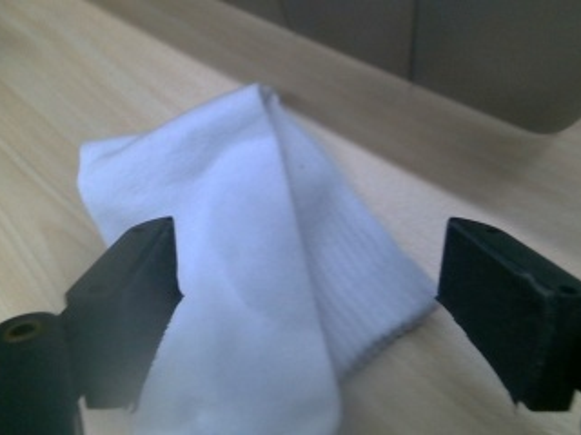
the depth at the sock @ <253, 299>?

12 cm

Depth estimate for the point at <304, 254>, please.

13 cm

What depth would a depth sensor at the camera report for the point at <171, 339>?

13 cm

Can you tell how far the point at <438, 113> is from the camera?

15 cm

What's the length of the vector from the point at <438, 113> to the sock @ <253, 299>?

10 cm

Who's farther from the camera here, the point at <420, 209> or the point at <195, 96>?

the point at <195, 96>

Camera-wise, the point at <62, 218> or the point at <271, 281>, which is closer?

the point at <271, 281>

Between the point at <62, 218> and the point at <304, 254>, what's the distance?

12 cm

